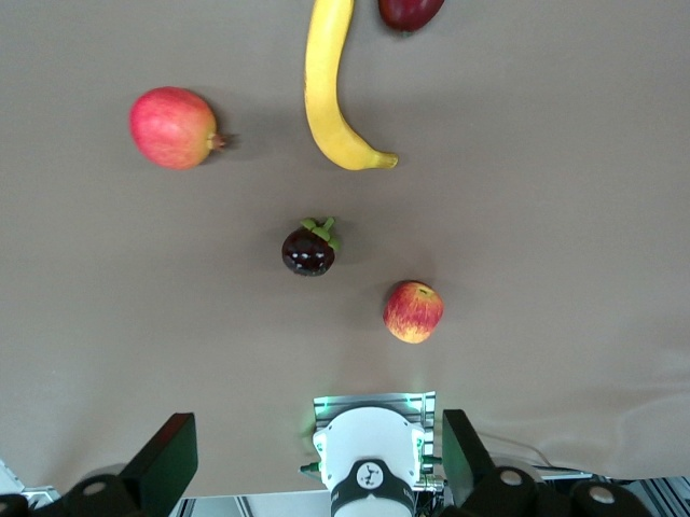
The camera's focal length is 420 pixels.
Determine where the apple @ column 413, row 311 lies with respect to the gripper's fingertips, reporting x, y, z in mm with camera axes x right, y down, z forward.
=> 89, -4, 340
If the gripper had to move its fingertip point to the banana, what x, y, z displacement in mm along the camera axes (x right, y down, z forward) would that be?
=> 1, -184, 256
